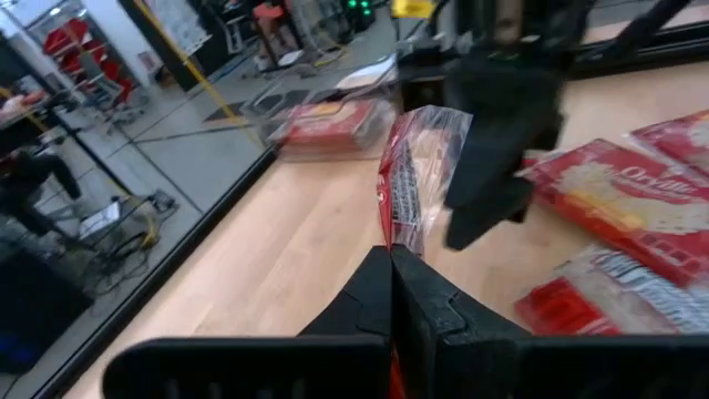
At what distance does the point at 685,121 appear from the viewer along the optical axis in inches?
13.32

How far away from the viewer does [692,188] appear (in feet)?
0.91

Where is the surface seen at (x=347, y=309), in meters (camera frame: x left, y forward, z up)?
(0.002, 0.066, -0.020)

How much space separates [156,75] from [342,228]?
6.14 metres

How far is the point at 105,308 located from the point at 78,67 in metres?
4.02

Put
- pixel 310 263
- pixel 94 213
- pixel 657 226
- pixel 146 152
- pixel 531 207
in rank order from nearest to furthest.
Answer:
pixel 657 226 → pixel 531 207 → pixel 310 263 → pixel 94 213 → pixel 146 152

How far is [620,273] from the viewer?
9.87 inches

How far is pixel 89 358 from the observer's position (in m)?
0.40

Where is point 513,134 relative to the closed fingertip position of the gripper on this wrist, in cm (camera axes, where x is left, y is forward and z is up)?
(-6.6, 6.5, 5.2)

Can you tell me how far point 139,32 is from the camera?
5.11 metres

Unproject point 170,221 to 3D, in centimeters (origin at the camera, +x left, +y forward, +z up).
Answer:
(137.3, 261.6, -13.2)

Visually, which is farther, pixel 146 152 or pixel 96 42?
pixel 96 42

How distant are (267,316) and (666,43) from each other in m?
0.57

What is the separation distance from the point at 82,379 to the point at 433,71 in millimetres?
469

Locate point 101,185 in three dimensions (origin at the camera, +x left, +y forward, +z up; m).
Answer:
(2.174, 3.018, 0.148)

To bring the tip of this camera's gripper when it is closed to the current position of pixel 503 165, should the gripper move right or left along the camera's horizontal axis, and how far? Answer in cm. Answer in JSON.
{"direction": "right", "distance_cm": 6.0}

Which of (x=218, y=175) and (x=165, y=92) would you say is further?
(x=165, y=92)

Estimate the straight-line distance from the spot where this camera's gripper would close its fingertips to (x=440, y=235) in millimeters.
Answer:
257

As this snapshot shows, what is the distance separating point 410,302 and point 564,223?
295mm

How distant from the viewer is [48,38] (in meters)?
4.27

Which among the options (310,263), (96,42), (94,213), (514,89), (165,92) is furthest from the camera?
(165,92)

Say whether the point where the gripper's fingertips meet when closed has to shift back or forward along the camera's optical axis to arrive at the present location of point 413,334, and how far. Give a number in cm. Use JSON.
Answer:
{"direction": "back", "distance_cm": 3.5}

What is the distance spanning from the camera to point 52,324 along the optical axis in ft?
6.32

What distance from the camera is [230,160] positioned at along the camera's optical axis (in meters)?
3.11

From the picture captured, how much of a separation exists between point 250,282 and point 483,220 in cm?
28.7

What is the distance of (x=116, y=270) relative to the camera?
2.31 m

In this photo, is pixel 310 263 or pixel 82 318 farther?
pixel 82 318
